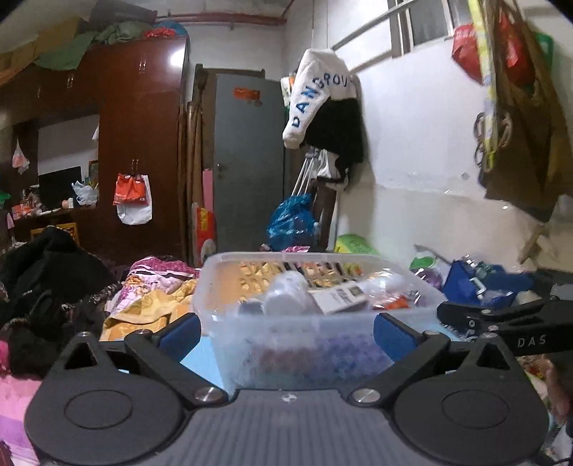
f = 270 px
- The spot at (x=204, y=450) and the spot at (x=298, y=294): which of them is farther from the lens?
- the spot at (x=298, y=294)
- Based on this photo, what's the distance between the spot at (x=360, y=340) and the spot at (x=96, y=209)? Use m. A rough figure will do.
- around 2.51 meters
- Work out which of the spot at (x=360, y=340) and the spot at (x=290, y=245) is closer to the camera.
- the spot at (x=360, y=340)
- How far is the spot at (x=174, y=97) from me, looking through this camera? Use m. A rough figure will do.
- around 1.89 meters
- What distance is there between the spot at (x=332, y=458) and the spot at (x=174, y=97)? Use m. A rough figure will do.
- around 2.52 meters
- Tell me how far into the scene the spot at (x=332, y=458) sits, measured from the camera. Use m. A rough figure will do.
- around 0.04 meters
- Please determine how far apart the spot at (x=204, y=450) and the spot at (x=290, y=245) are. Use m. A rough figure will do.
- around 1.59 meters
